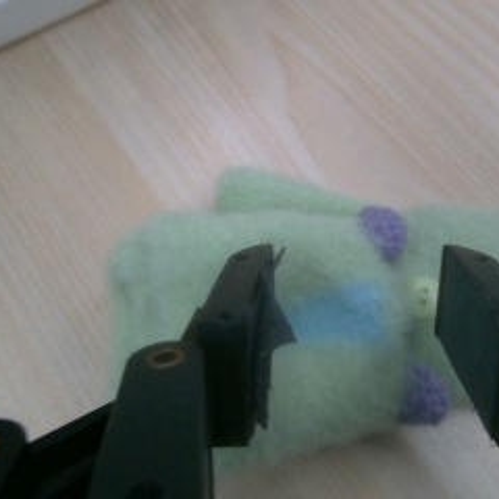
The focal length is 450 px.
**Question:** Is the plush closer to the image's left edge than to its right edge?
**Answer:** No

**Question:** Of left or right, which half of the picture contains the plush?
**Answer:** Right

**Question:** If one arm comes in from the left edge of the photo and another from the right, which arm is farther from the purple pom-pom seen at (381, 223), left or right?
**Answer:** Left

**Question:** Does the right side of the frame lie nearer to the purple pom-pom than the left side does?
**Answer:** Yes

